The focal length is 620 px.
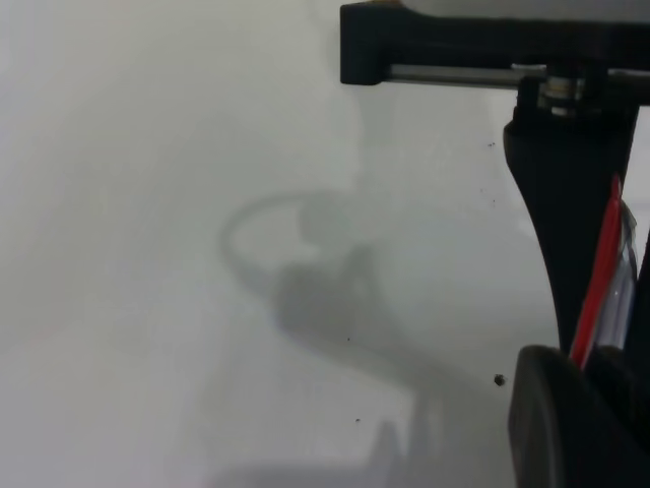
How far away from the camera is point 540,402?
103 millimetres

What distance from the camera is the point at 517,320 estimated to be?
10.54 inches

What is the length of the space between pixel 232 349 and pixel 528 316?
12.7cm

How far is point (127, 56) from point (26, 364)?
0.16 m

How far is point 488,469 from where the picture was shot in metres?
0.24

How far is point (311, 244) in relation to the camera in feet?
0.91

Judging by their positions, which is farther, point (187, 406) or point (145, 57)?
point (145, 57)

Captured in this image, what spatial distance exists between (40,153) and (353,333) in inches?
6.61

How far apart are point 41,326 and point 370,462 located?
144 millimetres

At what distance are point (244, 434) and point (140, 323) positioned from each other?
63 mm

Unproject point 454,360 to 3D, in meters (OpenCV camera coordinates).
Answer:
(0.051, 0.046, 0.260)

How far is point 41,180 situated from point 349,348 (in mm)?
159

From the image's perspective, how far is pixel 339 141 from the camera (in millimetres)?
300

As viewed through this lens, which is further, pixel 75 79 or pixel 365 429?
pixel 75 79

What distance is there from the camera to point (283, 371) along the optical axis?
0.834 feet

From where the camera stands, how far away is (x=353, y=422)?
9.75 inches

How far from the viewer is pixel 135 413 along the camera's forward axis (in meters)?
0.24

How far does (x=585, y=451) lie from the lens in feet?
0.29

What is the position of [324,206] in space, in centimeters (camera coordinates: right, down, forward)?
(-0.3, -2.1, 28.6)

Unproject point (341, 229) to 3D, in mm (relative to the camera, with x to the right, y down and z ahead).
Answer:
(4, -10, 282)
